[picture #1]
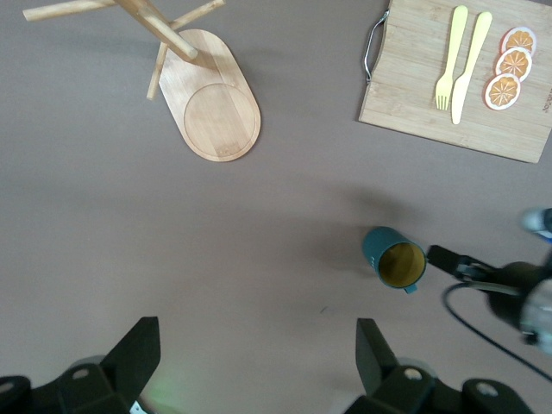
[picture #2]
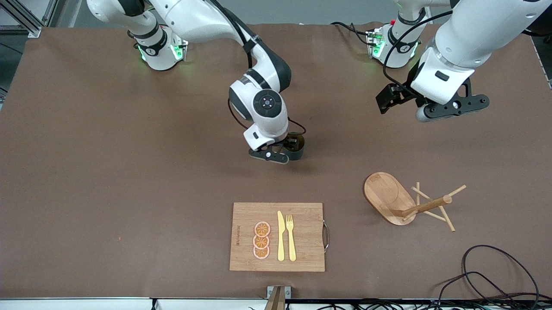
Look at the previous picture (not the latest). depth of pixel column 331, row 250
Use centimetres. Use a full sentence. The camera's distance to pixel column 331, row 250 comes out to 62.8 centimeters.
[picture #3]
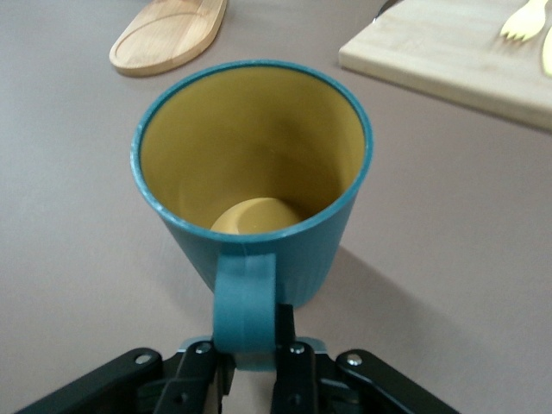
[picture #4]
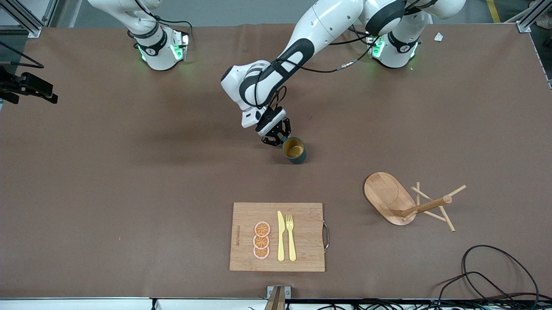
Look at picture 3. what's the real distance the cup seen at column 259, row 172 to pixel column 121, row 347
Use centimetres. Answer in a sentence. The Euclidean distance from the cup seen at column 259, row 172 to pixel column 121, row 347 measures 13.1 centimeters.
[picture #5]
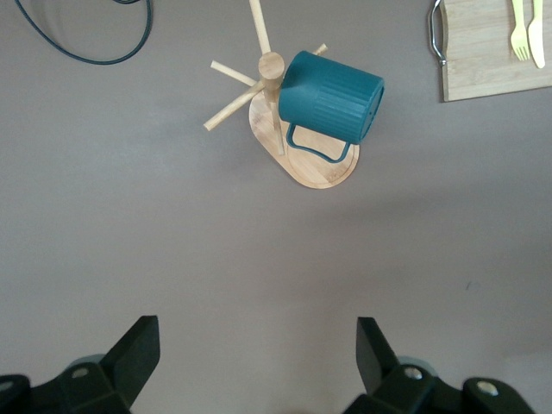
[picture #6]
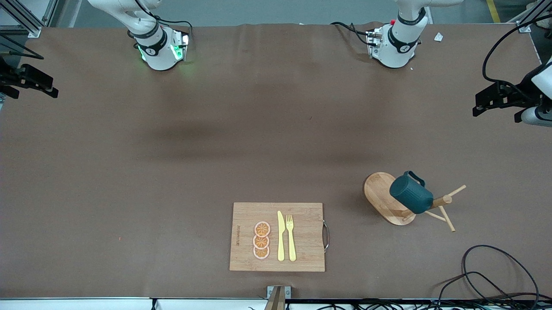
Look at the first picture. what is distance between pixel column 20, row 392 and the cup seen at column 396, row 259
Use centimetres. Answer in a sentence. As the crow flies, pixel column 20, row 392 to the cup seen at column 396, row 259 is 58.6 centimeters.
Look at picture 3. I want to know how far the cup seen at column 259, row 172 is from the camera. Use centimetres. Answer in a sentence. The camera sees the cup seen at column 259, row 172 at a depth of 17.7 centimeters.
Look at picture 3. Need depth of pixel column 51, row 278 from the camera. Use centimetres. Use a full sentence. The camera's distance to pixel column 51, row 278 comes out to 23.6 centimeters.
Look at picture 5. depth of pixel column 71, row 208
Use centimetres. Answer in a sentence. Looking through the camera, pixel column 71, row 208 is about 61.8 centimeters away.
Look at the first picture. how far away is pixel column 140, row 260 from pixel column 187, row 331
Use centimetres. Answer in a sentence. From pixel column 187, row 331 to pixel column 140, row 260 it is 16.9 centimeters.
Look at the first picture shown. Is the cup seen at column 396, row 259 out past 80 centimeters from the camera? no
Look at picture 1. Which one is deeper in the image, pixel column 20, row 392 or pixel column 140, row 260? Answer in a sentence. Between pixel column 140, row 260 and pixel column 20, row 392, the object deeper in the scene is pixel column 140, row 260.
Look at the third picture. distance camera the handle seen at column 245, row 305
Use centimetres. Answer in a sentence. The handle seen at column 245, row 305 sits 9.4 centimeters from the camera.
